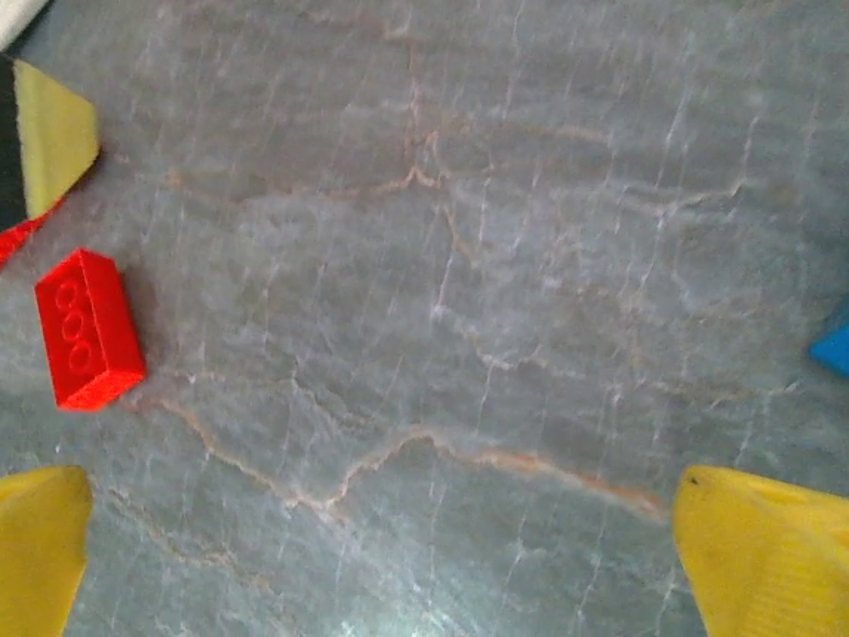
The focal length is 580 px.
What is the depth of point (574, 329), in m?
0.179
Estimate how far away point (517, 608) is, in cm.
16.6
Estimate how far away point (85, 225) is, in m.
0.294
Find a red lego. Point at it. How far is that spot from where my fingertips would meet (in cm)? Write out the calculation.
Where the fingertips would meet: at (383, 494), depth ~ 9.3 cm
Red lego: at (85, 329), depth ~ 24.2 cm
Ahead = object depth - fingertip depth = 24.2 - 9.3 = 14.9 cm
Right of the fingertips ~ -12.5 cm
Down from the fingertips ~ -1.3 cm
Total distance = sqrt(ahead**2 + right**2 + down**2) = sqrt(14.9**2 + (-12.5)**2 + (-1.3)**2) = 19.5 cm
